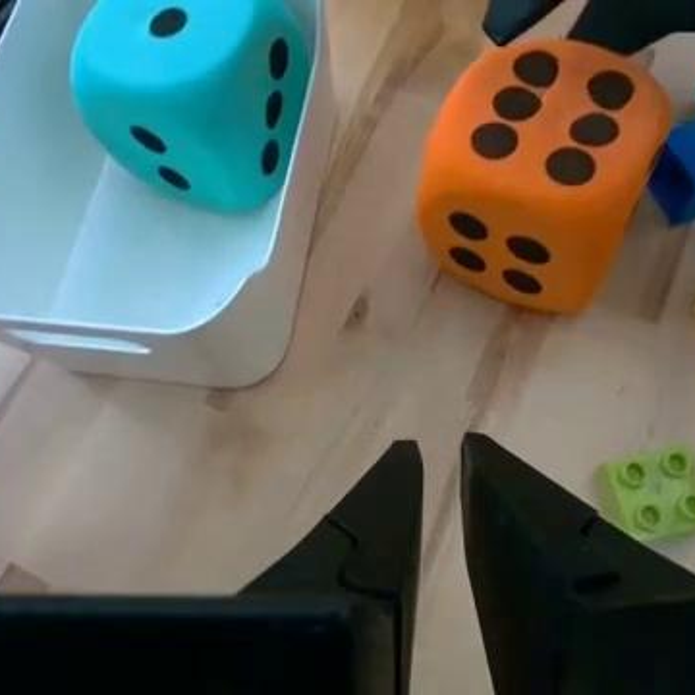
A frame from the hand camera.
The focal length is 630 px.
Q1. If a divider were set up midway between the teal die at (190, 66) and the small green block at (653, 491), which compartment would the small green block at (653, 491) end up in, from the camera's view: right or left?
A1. right

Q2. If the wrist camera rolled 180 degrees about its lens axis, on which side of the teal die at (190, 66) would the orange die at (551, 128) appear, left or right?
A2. left

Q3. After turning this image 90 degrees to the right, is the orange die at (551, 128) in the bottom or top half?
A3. bottom

